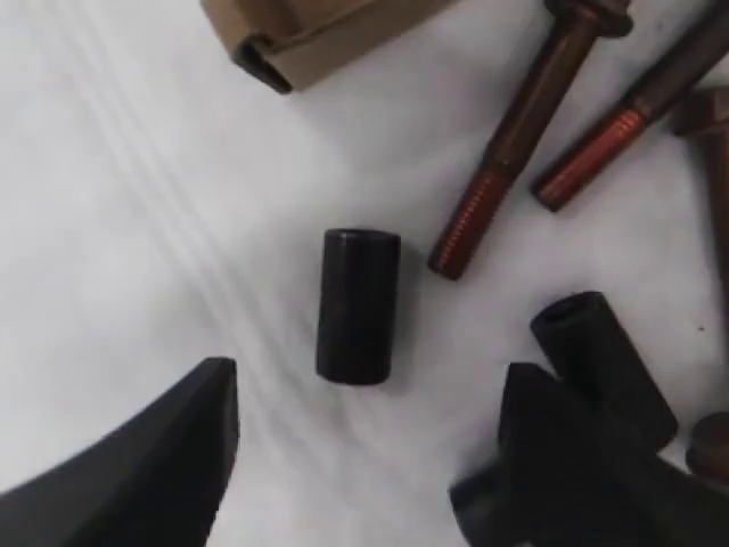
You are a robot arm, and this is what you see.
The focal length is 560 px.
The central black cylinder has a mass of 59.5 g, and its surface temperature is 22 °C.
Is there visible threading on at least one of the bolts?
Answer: Yes, threading is visible on at least one of the bolts.
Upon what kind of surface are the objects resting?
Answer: A white, cloth-like surface
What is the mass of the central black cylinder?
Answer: 59.5 g
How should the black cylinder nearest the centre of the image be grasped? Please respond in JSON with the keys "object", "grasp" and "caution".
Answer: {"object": "central black cylinder", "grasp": "close the fingers on opposite sides of its curved body, near the middle of its length", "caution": "keep the grip centred so that it does not roll or slip"}
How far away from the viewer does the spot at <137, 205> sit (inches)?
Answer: 6
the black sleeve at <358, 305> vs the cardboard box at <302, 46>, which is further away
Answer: black sleeve
